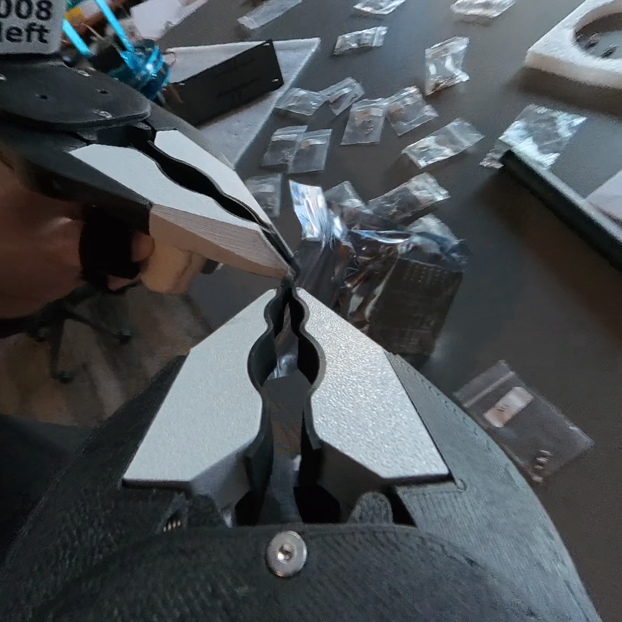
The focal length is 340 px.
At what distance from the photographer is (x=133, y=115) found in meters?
0.160

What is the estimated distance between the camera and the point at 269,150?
0.400m

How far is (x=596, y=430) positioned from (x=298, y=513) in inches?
7.37

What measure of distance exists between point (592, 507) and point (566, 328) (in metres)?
0.106

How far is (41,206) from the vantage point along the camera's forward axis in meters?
0.160

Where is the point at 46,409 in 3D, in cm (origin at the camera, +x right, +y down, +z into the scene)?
(-136.9, 51.0, 164.5)

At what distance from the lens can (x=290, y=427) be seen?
0.816 ft

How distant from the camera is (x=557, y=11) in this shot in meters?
0.379

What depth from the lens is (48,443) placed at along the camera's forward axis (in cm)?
23.0

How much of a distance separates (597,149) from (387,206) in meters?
0.168

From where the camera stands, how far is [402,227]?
0.985ft

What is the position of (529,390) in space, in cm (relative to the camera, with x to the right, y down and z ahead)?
(13.9, 5.1, 22.3)

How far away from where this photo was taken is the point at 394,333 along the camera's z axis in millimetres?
190

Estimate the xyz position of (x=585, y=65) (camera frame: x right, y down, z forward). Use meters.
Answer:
(0.240, -0.216, 0.318)

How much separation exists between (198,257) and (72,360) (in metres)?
2.044

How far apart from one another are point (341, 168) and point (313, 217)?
0.232 metres

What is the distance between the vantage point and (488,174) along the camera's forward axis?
12.09 inches

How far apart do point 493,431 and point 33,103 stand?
0.956 feet
